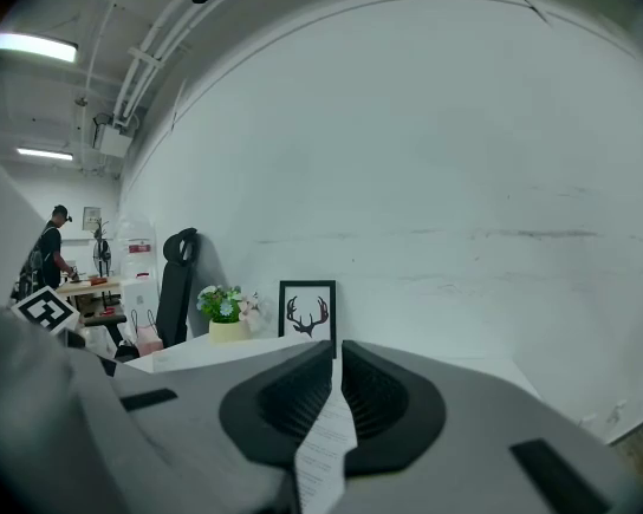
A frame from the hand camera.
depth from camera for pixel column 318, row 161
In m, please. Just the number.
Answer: 0.485
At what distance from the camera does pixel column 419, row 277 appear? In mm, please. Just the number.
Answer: 377
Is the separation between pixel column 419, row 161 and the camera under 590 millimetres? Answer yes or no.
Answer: Yes
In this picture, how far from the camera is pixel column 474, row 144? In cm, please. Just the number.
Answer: 29.5
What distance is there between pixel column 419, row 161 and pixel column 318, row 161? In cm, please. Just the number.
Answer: 27.8
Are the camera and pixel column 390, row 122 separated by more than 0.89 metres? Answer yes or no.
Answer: No
